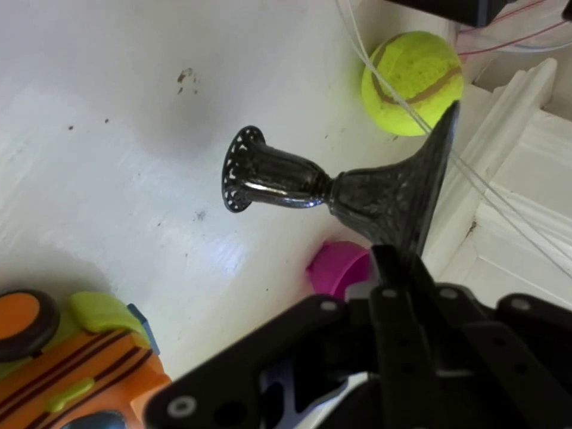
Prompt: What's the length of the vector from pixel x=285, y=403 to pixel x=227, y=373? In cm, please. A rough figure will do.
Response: 2

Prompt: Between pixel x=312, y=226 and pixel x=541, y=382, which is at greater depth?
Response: pixel x=312, y=226

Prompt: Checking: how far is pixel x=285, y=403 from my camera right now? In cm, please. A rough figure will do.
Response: 10

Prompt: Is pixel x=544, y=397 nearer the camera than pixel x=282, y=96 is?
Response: yes

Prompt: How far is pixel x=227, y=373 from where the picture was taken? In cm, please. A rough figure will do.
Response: 9

